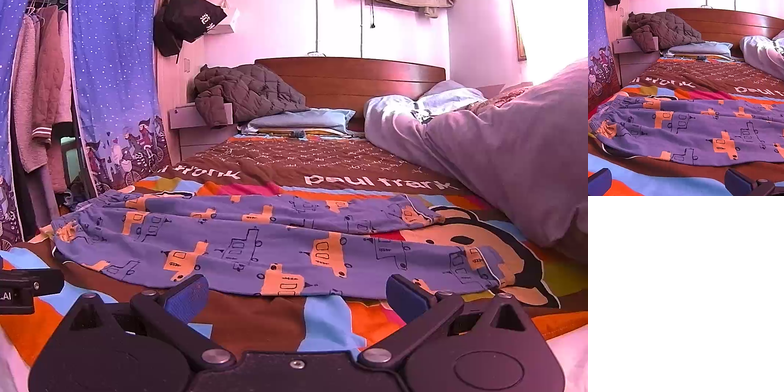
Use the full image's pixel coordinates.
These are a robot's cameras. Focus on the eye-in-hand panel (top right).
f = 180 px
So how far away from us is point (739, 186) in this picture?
10.3 centimetres.
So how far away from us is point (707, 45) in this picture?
174.0 centimetres.
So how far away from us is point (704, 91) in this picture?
68.5 centimetres.
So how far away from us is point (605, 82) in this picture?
117.5 centimetres.
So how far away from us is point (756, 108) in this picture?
52.3 centimetres.
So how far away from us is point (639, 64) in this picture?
166.3 centimetres.
